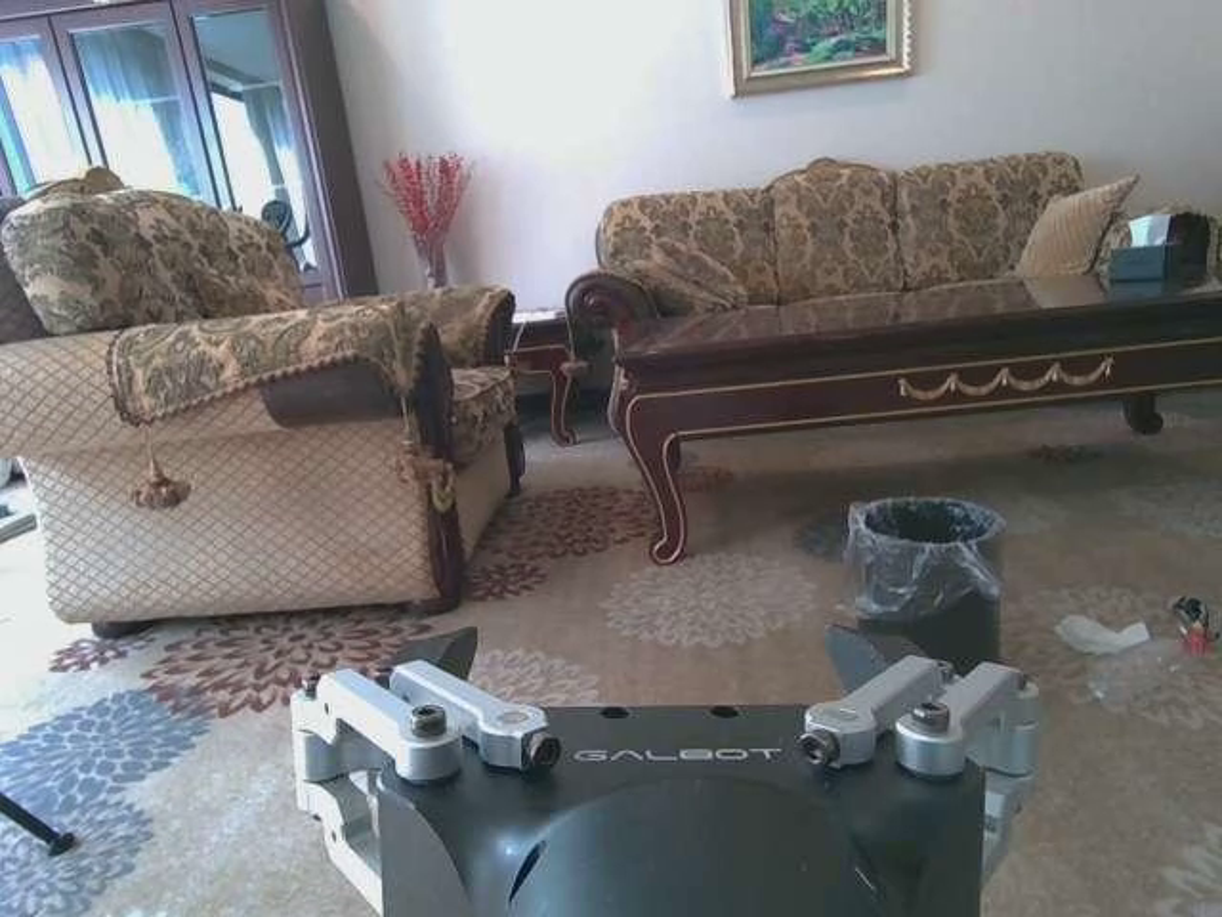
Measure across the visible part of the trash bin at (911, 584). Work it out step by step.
Physical size ≈ 20.2 cm
Edge pixels: (857, 583), (1000, 587)
Size in the image = √((1000 − 857)² + (587 − 583)²) = 143 px
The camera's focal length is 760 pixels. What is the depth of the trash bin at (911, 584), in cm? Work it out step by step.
Depth = focal length × physical size ÷ size in the image = 760 × 20.2 ÷ 143 = 107.4 cm
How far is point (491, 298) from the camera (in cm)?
223.6
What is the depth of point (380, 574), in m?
1.571
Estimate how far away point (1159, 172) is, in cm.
335.4
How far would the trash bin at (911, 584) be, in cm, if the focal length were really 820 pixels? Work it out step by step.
Depth = focal length × physical size ÷ size in the image = 820 × 20.2 ÷ 143 = 115.8 cm
